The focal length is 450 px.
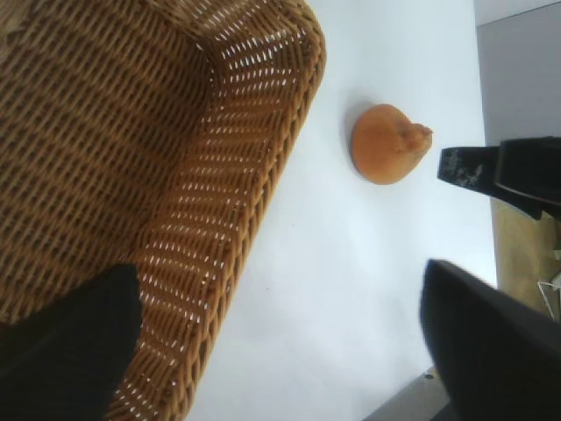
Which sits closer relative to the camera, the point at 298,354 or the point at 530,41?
the point at 298,354

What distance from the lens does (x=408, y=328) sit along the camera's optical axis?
544 mm

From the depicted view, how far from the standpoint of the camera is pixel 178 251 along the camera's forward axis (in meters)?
0.276

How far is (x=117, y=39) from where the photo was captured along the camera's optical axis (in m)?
0.287

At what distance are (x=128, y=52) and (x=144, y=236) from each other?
11.9cm

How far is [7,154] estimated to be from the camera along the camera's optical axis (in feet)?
0.820

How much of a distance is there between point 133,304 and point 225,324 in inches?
10.39

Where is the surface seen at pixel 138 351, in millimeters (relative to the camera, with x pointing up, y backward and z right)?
(-85, -255, -83)

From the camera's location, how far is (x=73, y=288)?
27.2cm

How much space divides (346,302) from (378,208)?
11.0 cm

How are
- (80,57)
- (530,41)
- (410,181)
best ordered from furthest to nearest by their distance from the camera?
(530,41), (410,181), (80,57)

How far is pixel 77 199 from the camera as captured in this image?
0.894 ft

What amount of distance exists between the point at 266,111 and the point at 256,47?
0.053 meters

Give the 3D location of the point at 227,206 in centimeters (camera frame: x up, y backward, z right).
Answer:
(-0.5, -26.9, -3.5)

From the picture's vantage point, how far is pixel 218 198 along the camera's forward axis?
278 mm

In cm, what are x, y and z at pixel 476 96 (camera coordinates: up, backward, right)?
(14.7, -65.1, 27.2)

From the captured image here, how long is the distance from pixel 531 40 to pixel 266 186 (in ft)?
2.045

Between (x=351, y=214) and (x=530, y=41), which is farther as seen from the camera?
(x=530, y=41)

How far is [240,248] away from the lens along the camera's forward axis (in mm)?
250

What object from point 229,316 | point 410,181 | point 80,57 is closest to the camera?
point 80,57

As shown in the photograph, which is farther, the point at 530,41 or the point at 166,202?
the point at 530,41

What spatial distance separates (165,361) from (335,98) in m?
0.306

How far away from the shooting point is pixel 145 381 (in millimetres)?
240
